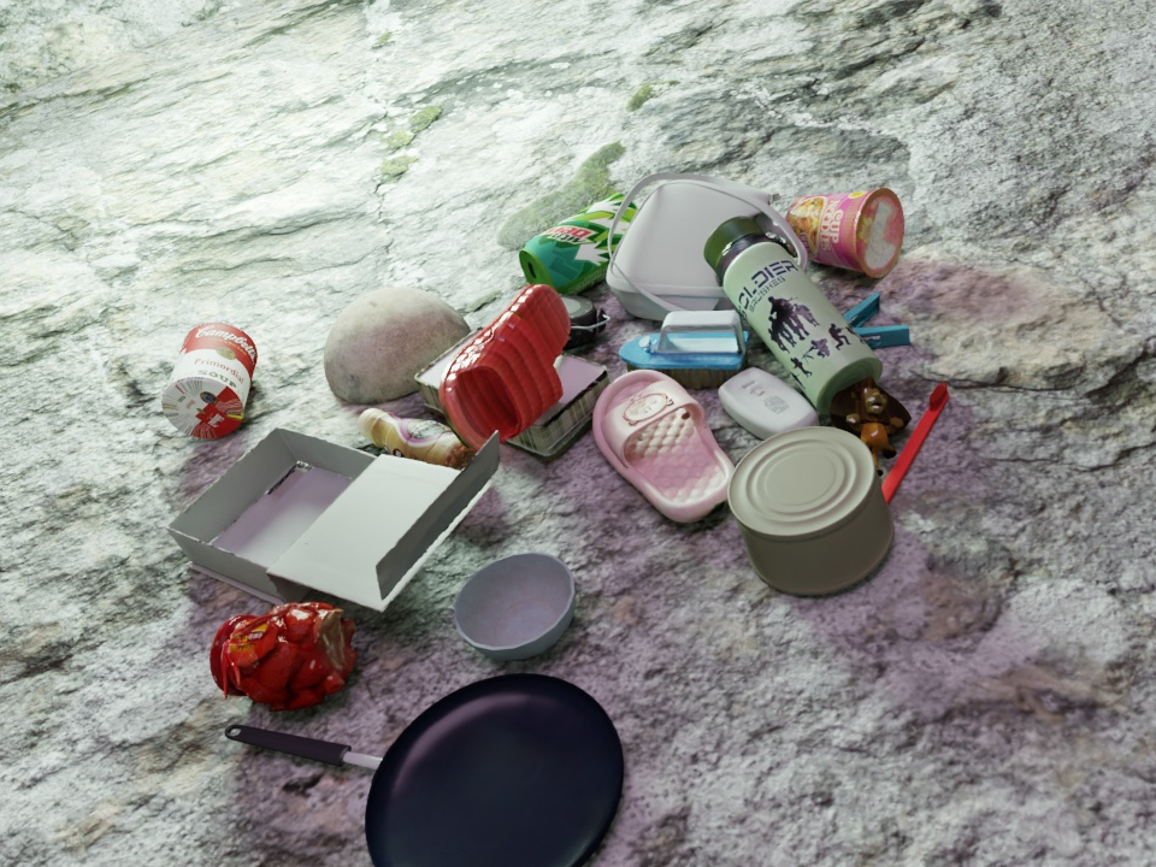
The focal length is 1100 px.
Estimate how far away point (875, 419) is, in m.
0.973
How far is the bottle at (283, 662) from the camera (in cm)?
92.9
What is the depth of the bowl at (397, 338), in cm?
129.2
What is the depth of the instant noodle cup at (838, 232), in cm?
123.4
